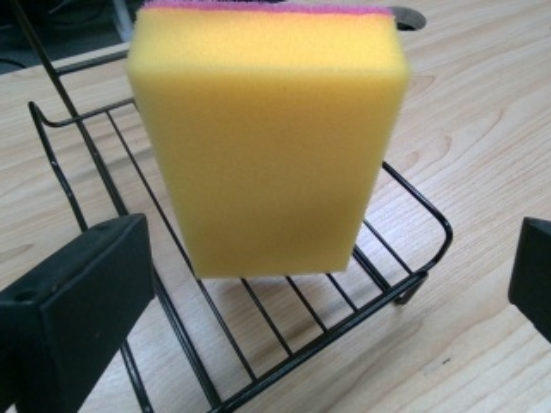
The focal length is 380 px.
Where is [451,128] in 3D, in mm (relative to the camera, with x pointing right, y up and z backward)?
(138, 61, -284)

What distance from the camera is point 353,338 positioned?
0.631ft

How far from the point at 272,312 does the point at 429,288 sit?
0.090 metres

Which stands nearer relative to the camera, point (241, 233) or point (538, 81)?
point (241, 233)

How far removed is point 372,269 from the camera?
0.696 ft

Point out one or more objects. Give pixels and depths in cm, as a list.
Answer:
- sponge (267, 136): 10.3 cm

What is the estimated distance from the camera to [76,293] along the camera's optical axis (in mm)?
64

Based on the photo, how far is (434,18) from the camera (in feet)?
1.251

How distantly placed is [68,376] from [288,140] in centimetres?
7.3

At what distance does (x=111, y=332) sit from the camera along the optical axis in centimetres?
7.4

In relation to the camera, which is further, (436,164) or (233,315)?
(436,164)

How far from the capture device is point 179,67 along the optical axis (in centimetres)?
8.8

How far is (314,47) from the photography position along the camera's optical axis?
9.1cm

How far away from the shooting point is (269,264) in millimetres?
161

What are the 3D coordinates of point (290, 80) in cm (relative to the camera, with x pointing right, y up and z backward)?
(0.4, 3.0, -9.0)

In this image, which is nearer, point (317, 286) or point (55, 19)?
point (317, 286)

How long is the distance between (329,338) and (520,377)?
113mm
